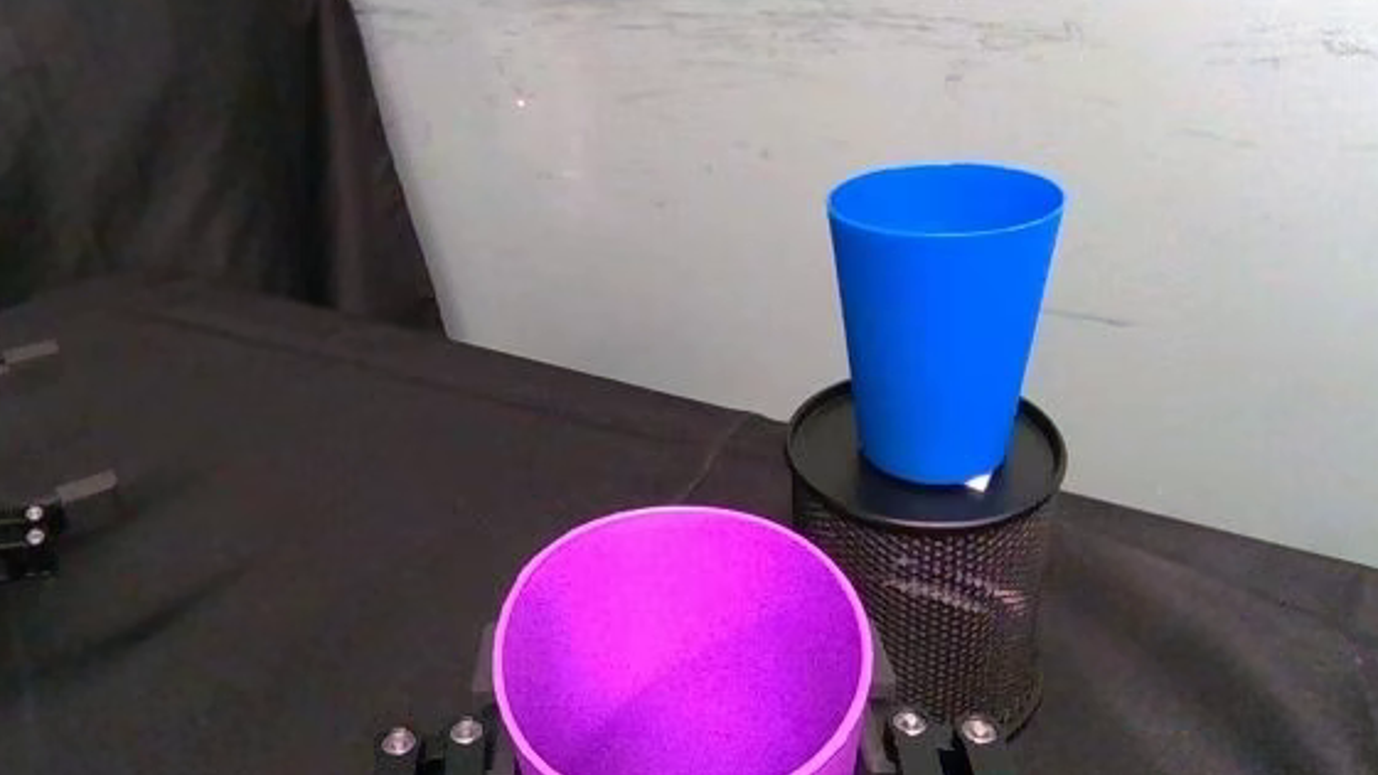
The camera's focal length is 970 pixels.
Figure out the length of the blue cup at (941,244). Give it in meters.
0.097
